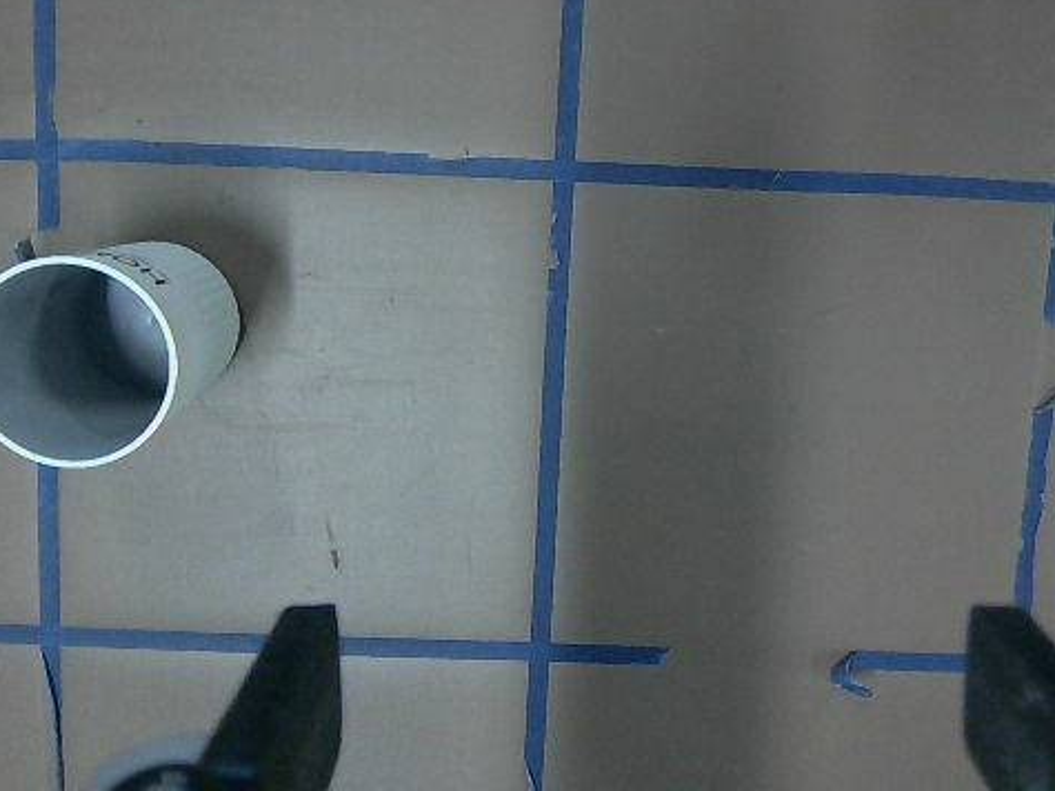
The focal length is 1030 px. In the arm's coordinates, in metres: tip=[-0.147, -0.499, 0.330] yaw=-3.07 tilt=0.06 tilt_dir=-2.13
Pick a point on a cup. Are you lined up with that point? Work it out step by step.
Cup: pixel (83, 347)
Going straight down, the gripper lands at: (573, 335)
Gap right in the image ≈ -0.231 m
Gap up in the image ≈ 0.000 m
Image right, in the arm's axes = (cos(yaw), sin(yaw)) = (cos(-3.07), sin(-3.07)) = (-0.997, -0.072)
Image up, in the arm's axes = (-sin(yaw), cos(yaw)) = (0.072, -0.997)
Move = gap right × image right + gap up × image up = -0.231 × (-0.997, -0.072) + 0.000 × (0.072, -0.997) = (0.230, 0.017) m
Target = tip + move = (-0.147, -0.499) + (0.230, 0.017) = (0.083, -0.482) m
Length of the move = √(0.230² + 0.017²) = 0.231 m
Lined up (within 0.02 m)? 0.231 ≥ 0.02, so no
